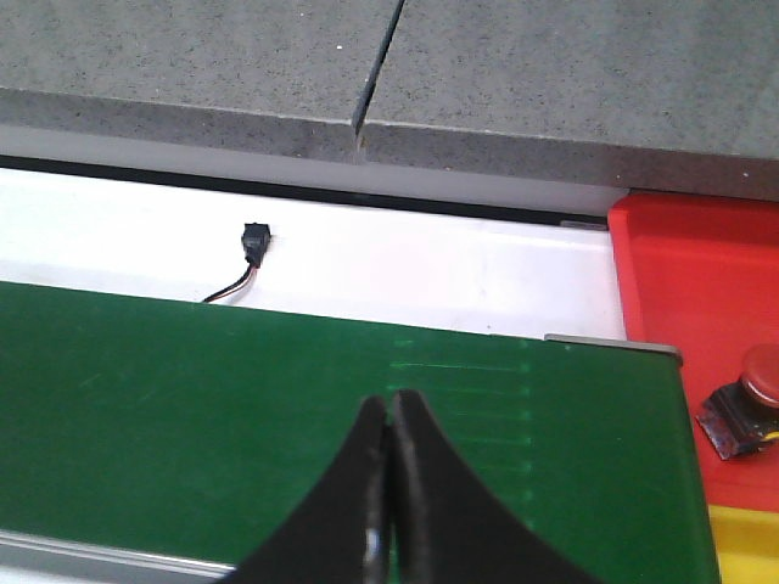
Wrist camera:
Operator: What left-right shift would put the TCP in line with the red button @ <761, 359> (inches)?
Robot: right: 8.2
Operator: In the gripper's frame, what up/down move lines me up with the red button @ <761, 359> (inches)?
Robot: down: 3.6
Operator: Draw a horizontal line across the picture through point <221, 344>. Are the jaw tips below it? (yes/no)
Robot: Yes
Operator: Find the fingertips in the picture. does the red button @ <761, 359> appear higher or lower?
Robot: Higher
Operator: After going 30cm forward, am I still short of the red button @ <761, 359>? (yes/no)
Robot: No
